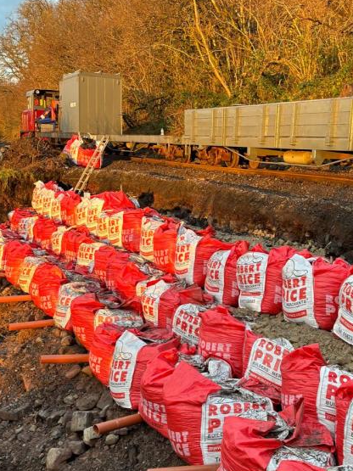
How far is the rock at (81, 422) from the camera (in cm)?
482.0
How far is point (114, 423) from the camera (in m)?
4.38
